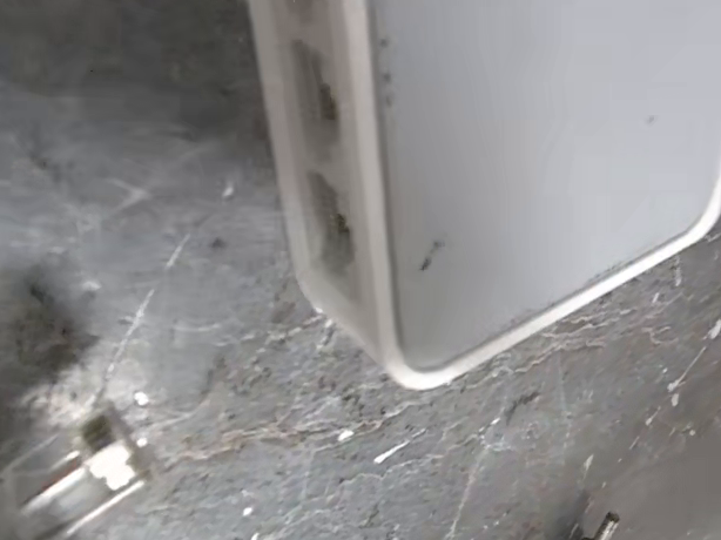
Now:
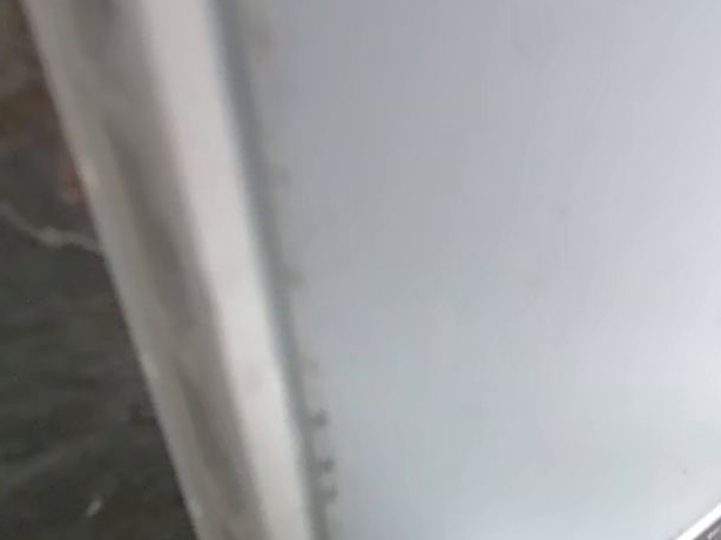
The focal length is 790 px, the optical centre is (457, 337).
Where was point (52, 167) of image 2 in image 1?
out of view
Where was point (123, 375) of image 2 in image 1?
[251, 93]
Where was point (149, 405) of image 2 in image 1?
[264, 121]
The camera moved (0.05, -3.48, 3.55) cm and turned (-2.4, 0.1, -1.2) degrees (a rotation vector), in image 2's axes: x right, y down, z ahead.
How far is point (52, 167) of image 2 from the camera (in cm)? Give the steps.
In image 1: out of view, so can't triangulate
Depth by eye ≈ 4.9 cm
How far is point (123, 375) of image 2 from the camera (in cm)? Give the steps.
In image 1: (251, 93)
Lens distortion: small, but non-square pixels can throw off triangulation
Depth by eye ≈ 5.9 cm
